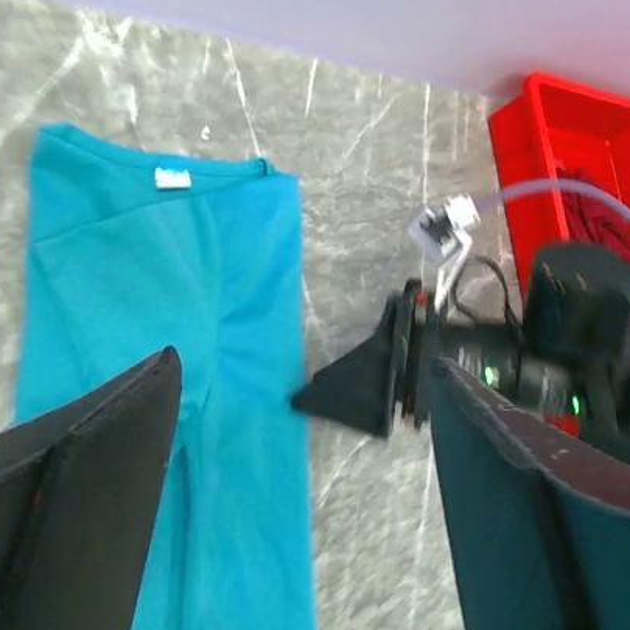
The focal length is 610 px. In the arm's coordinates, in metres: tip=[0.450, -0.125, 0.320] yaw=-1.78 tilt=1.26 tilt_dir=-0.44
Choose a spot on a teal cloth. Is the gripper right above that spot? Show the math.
Teal cloth: at (140, 268)
Where the gripper would land: (55, 438)
Gap right in the picture ≈ 0.039 m
Gap up in the picture ≈ 0.121 m
Picture right, in the arm's axes = (cos(yaw), sin(yaw)) = (cos(-1.78), sin(-1.78)) = (-0.208, -0.978)
Picture up, in the arm's axes = (-sin(yaw), cos(yaw)) = (0.978, -0.208)
Move = gap right × picture right + gap up × picture up = 0.039 × (-0.208, -0.978) + 0.121 × (0.978, -0.208) = (0.110, -0.063) m
New position = tip + move = (0.450, -0.125) + (0.110, -0.063) = (0.560, -0.188) m
Distance to move = √(0.110² + (-0.063)²) = 0.127 m
Lined up (within 0.02 m)? 0.127 ≥ 0.02, so no
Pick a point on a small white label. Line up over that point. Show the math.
Small white label: at (168, 179)
Where the gripper would land: (55, 438)
Gap right in the picture ≈ 0.052 m
Gap up in the picture ≈ 0.196 m
Picture right, in the arm's axes = (cos(yaw), sin(yaw)) = (cos(-1.78), sin(-1.78)) = (-0.208, -0.978)
Picture up, in the arm's axes = (-sin(yaw), cos(yaw)) = (0.978, -0.208)
Move = gap right × picture right + gap up × picture up = 0.052 × (-0.208, -0.978) + 0.196 × (0.978, -0.208) = (0.181, -0.092) m
New position = tip + move = (0.450, -0.125) + (0.181, -0.092) = (0.631, -0.217) m
Distance to move = √(0.181² + (-0.092)²) = 0.203 m
Lined up already (within 0.02 m)? 0.203 ≥ 0.02, so no
